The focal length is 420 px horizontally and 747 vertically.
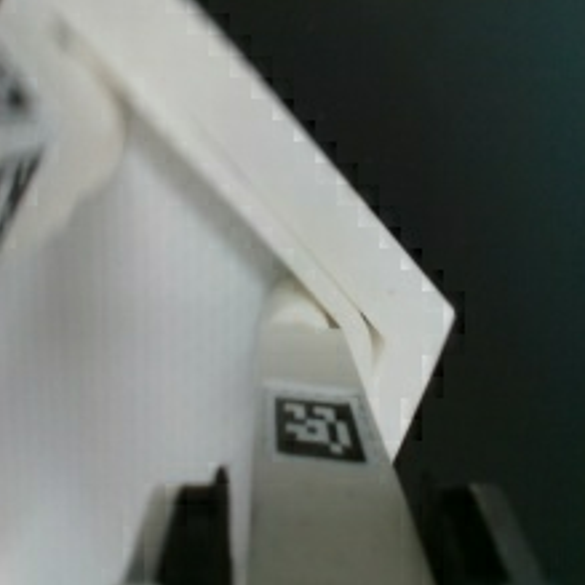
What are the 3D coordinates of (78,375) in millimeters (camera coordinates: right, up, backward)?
(-96, -21, -191)

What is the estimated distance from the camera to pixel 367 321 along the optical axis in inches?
6.59

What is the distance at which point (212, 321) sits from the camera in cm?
19.1

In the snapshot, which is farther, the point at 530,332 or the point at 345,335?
the point at 530,332

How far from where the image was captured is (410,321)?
166mm

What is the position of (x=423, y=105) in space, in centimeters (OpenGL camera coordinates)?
(5.7, 4.6, -18.3)

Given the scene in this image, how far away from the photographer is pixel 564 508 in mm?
214

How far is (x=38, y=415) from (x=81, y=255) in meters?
0.048

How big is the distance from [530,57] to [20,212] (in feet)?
0.637

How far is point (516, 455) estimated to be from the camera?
0.208 meters

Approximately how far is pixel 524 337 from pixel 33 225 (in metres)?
0.202

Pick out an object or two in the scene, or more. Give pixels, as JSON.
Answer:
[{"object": "held leg", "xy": [327, 394]}]

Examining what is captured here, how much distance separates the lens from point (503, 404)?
204 mm

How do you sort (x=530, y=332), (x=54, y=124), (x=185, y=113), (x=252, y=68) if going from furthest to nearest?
(x=530, y=332), (x=252, y=68), (x=185, y=113), (x=54, y=124)

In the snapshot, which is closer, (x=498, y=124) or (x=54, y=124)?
(x=54, y=124)

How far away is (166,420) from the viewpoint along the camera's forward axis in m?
0.196

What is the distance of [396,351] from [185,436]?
99mm

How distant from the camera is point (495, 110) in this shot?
18.5cm
